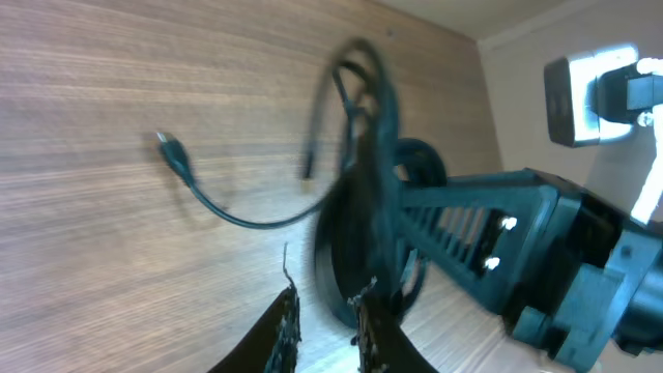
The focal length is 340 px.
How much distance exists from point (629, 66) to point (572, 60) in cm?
2.0

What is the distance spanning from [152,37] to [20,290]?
22.6 cm

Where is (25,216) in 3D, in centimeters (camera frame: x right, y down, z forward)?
(-21.3, 2.0, 23.1)

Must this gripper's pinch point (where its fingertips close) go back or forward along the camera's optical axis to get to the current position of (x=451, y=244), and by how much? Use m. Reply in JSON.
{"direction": "forward", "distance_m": 0.074}

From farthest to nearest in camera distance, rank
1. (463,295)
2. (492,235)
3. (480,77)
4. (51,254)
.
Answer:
(480,77), (463,295), (51,254), (492,235)

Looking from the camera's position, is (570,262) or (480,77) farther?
(480,77)

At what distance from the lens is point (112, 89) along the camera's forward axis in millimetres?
277

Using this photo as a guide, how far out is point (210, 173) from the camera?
1.056ft

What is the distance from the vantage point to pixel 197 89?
32.5 centimetres

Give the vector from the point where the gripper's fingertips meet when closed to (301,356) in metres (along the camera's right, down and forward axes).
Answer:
(-0.032, 0.148, 0.263)

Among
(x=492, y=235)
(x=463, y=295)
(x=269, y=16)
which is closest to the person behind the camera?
(x=492, y=235)

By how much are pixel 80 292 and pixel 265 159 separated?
0.198 meters

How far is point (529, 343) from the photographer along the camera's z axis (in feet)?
0.461

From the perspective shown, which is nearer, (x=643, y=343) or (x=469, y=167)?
(x=643, y=343)

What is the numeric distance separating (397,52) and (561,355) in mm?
522

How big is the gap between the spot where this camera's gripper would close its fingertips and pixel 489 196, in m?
0.100

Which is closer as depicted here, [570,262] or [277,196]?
[570,262]

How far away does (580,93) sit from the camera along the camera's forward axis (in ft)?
0.483

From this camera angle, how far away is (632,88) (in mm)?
136

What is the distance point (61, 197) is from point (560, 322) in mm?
315

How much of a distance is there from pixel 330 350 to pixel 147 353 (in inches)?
7.71

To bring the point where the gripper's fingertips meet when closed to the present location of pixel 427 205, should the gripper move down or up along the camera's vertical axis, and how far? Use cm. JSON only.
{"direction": "up", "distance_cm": 2.5}

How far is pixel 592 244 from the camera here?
0.134 metres

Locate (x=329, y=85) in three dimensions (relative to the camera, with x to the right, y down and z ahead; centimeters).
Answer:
(-0.3, -13.6, 44.7)

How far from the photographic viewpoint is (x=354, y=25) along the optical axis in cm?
49.7

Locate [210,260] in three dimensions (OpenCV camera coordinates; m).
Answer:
(-0.112, 0.067, 0.310)

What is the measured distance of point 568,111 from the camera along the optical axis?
155 mm
